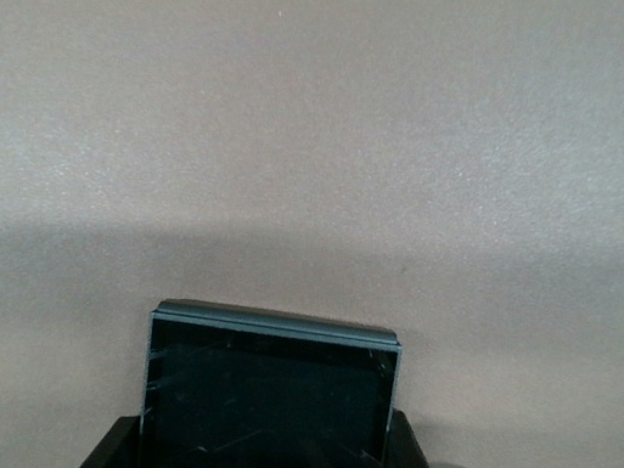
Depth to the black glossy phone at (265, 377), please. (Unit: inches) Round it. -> 5
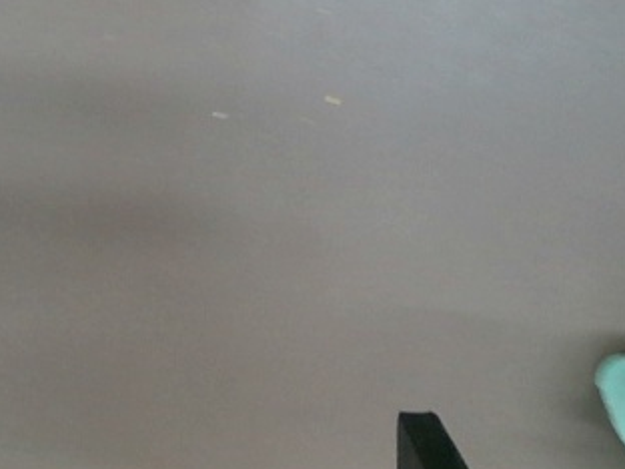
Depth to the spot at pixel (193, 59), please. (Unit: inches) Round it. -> 21
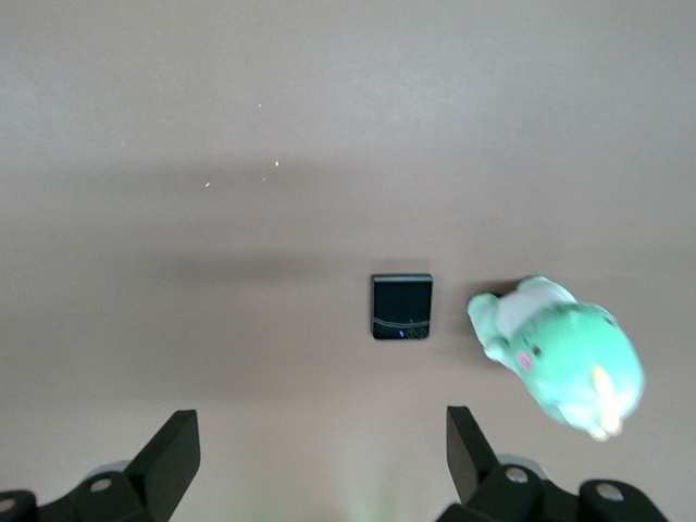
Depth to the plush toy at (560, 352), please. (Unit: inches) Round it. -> 14
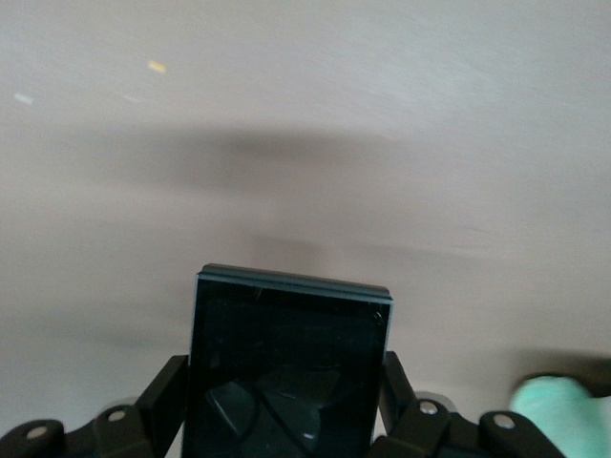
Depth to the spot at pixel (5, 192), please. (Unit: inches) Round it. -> 9
